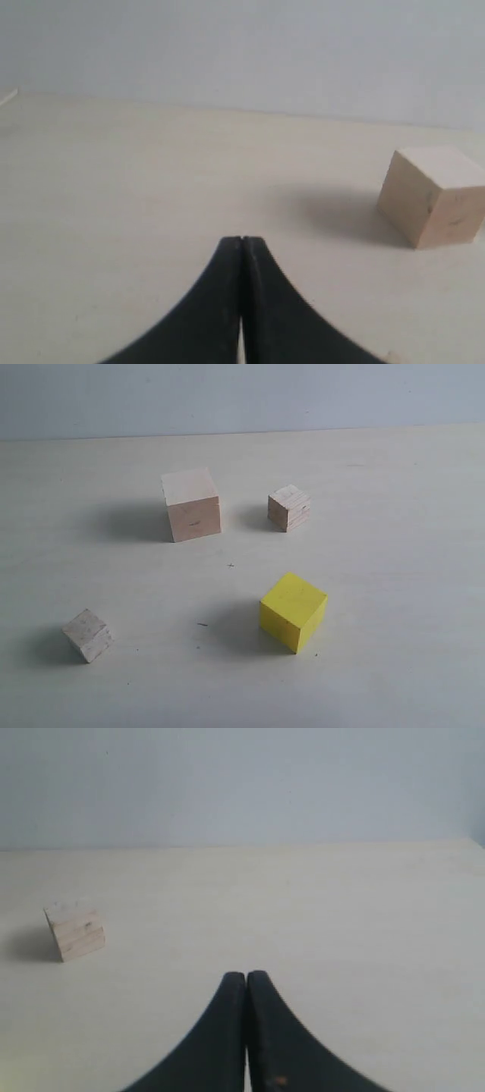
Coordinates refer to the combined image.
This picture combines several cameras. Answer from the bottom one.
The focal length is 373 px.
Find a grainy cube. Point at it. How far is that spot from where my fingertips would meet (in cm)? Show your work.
Where the fingertips would meet: pixel (245, 1000), depth ~ 12.0 cm
Grainy cube: pixel (75, 930), depth ~ 42.2 cm
Forward = object depth - fingertip depth = 42.2 - 12.0 = 30.2 cm
Right of the fingertips ~ -18.7 cm
Down from the fingertips ~ 0.6 cm
Total distance = sqrt(forward**2 + right**2 + down**2) = sqrt(30.2**2 + (-18.7)**2 + 0.6**2) = 35.5 cm
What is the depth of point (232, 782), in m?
0.638
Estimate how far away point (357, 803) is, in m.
0.659
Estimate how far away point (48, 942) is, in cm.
45.6
